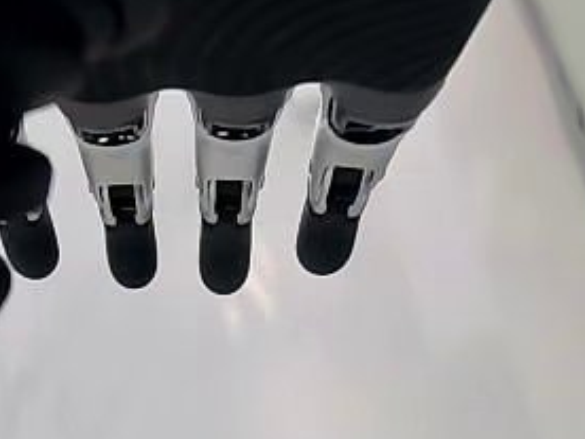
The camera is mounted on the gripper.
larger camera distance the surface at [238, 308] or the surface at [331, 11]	The surface at [238, 308]
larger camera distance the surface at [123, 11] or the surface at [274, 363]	The surface at [274, 363]
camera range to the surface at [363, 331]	544 millimeters
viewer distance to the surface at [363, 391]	527 millimeters
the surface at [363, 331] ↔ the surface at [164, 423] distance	175 millimeters
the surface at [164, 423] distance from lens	509 millimeters
